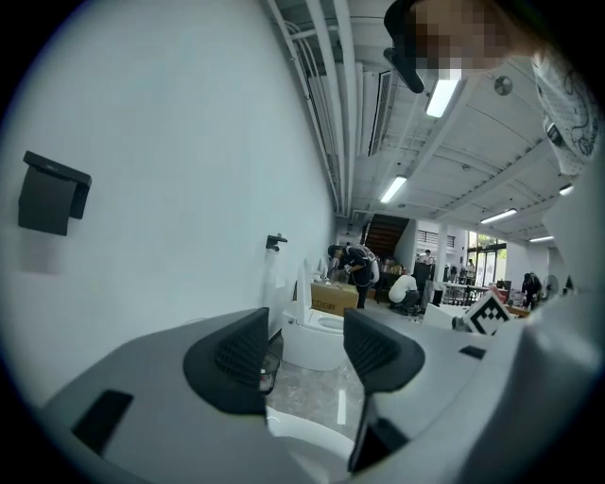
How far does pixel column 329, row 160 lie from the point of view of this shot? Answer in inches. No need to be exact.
84 inches.
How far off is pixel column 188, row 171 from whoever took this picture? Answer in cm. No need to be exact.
41 centimeters.
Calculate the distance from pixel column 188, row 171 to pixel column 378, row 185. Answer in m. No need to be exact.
3.45 meters.
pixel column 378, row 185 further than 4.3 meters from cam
No.
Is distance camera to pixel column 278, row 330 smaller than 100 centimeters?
No.
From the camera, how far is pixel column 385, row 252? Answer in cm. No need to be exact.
477 centimeters.
